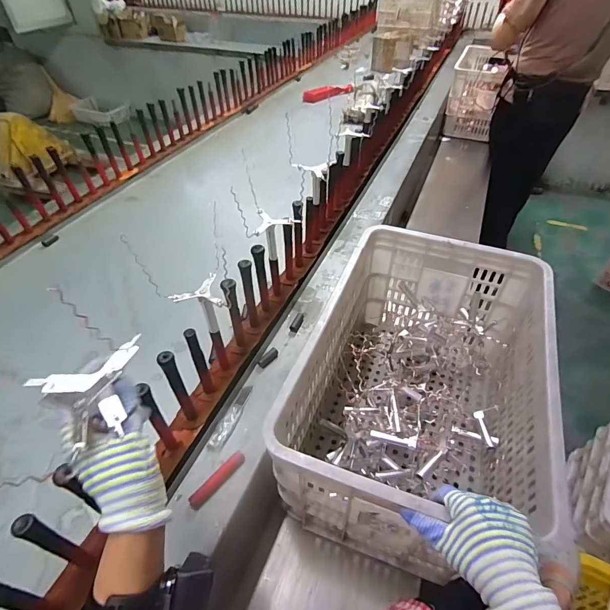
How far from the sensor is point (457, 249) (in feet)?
2.501

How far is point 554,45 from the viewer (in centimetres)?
146.4

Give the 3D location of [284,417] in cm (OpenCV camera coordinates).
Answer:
(-2.8, 16.0, 51.7)

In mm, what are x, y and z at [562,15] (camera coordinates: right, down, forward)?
(954, -1062, 1412)

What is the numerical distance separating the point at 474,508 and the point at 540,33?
185.7 centimetres

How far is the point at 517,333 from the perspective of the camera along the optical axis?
2.401ft

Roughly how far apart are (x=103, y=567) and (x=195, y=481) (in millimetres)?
234

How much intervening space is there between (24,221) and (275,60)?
151.4 centimetres

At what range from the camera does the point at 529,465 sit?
47.6 cm

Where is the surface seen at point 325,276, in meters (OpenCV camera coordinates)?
(0.049, -0.062, 0.870)

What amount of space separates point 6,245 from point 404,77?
4.470ft

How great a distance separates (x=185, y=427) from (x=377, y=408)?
0.331 metres

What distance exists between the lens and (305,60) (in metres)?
2.323

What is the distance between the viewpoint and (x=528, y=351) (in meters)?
0.625

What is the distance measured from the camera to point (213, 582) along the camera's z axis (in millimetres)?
560

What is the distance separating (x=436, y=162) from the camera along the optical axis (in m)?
1.849

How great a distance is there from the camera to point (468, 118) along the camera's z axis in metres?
2.004

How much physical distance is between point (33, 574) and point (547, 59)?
82.65 inches

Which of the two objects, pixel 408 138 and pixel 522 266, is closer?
pixel 522 266

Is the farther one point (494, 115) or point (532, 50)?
point (494, 115)

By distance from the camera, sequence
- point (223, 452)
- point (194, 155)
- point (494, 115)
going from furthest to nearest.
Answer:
1. point (494, 115)
2. point (194, 155)
3. point (223, 452)

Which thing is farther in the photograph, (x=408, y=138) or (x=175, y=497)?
(x=408, y=138)

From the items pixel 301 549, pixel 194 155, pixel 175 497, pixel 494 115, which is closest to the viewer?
pixel 175 497
